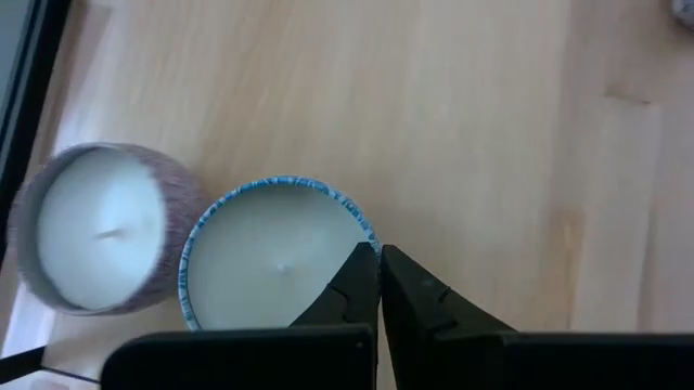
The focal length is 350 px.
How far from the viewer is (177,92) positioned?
317 mm

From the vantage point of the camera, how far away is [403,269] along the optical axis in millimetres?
86

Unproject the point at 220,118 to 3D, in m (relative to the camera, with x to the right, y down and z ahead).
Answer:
(-0.114, -0.070, 0.310)

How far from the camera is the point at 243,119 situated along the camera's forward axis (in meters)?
0.307

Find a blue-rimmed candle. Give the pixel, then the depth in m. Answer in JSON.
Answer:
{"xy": [271, 255], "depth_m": 0.122}

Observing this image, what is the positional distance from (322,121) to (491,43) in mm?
153

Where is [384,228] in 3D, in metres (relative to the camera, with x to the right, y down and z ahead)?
(0.028, 0.024, 0.283)

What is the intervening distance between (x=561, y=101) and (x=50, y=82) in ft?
1.499

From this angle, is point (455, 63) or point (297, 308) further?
point (455, 63)

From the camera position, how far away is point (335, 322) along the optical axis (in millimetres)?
61

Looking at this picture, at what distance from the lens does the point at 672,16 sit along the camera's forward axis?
0.888 ft

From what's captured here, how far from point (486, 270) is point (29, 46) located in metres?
0.448

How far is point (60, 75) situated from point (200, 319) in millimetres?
347

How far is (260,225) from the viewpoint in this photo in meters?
0.123

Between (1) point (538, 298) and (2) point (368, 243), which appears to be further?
(1) point (538, 298)

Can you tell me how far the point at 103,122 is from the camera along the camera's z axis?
322 millimetres

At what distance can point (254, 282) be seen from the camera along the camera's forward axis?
122mm
